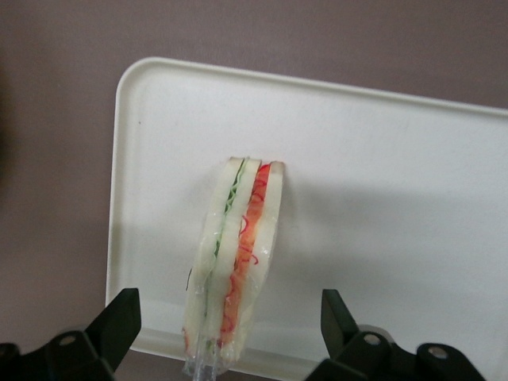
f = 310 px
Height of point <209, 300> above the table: 0.09 meters
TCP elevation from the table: 0.11 meters
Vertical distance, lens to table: 0.26 meters
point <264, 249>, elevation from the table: 0.07 meters
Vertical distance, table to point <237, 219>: 0.06 meters
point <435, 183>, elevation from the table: 0.00 meters
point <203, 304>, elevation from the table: 0.09 meters
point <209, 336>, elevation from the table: 0.10 meters
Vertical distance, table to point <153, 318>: 0.00 meters
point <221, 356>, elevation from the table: 0.10 meters
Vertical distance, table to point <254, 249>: 0.07 meters
